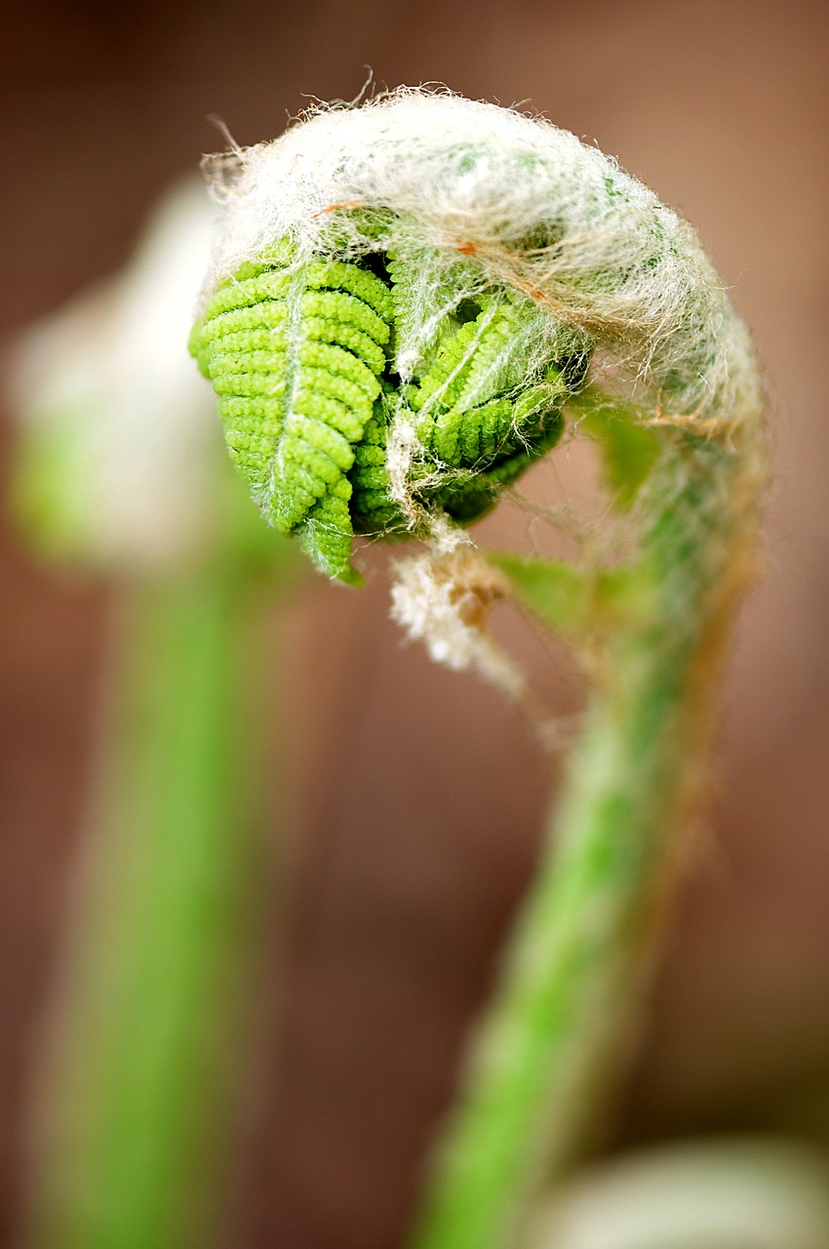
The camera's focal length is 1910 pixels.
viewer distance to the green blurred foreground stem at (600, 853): 14 centimeters
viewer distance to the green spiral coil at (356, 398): 10 centimeters
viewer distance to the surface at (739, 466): 12 centimeters
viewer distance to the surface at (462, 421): 10 centimeters
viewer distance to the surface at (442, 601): 11 centimeters
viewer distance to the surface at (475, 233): 10 centimeters
